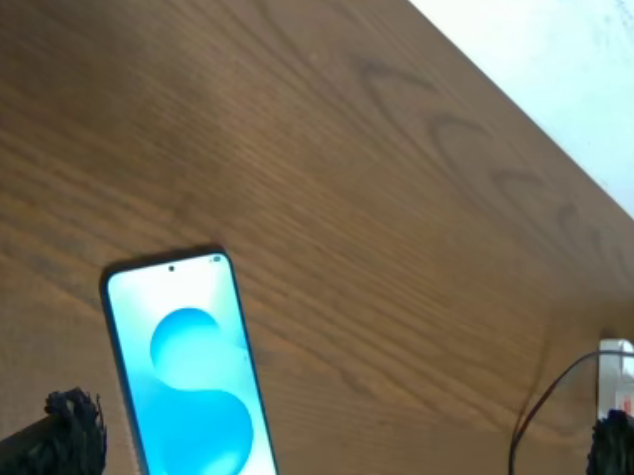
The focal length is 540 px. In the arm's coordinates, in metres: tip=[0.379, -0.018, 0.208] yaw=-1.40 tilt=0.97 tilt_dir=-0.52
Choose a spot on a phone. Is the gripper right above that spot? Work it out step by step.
Phone: at (169, 292)
Spot straight below the gripper: (24, 402)
Offset right in the picture ≈ 0.061 m
Offset up in the picture ≈ 0.059 m
Picture right, in the arm's axes = (cos(yaw), sin(yaw)) = (cos(-1.40), sin(-1.40)) = (0.170, -0.985)
Picture up, in the arm's axes = (-sin(yaw), cos(yaw)) = (0.985, 0.170)
Move = offset right · picture right + offset up · picture up = 0.061 · (0.170, -0.985) + 0.059 · (0.985, 0.170) = (0.068, -0.050) m
New position = tip + move = (0.379, -0.018) + (0.068, -0.050) = (0.447, -0.068) m
Distance to move = √(0.068² + (-0.050)²) = 0.084 m
Lined up (within 0.02 m)? 0.084 ≥ 0.02, so no
